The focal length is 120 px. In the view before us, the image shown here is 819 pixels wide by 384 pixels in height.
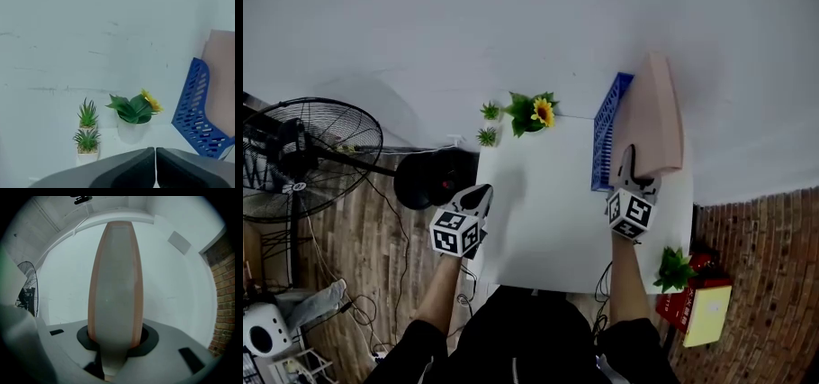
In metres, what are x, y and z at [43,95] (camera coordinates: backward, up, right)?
(-0.369, -0.007, -0.232)

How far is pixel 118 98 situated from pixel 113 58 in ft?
0.398

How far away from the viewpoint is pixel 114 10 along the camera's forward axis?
11.81 inches

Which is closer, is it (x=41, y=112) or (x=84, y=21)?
(x=84, y=21)

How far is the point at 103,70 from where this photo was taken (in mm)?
362

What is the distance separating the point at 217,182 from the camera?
0.041 m

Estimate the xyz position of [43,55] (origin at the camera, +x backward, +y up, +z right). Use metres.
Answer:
(-0.326, 0.105, -0.213)

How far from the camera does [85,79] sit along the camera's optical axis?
0.367 metres

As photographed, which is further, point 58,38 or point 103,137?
point 103,137

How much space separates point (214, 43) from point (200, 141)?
0.356 metres

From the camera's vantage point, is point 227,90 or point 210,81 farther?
point 210,81

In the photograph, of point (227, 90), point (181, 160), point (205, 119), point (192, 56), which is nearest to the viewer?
point (181, 160)

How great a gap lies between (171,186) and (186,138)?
39.9 centimetres

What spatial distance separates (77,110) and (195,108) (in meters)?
0.405

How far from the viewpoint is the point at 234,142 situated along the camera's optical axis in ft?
0.789

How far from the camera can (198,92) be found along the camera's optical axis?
35.6cm

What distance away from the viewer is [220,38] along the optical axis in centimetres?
28.7

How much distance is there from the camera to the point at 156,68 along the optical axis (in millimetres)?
381

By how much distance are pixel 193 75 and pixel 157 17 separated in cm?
24.6

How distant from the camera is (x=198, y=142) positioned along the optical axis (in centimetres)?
33.3

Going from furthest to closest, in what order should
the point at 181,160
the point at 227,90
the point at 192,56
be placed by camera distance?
1. the point at 192,56
2. the point at 227,90
3. the point at 181,160

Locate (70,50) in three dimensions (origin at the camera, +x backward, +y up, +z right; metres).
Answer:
(-0.331, 0.118, -0.134)

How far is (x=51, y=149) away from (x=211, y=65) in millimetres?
603
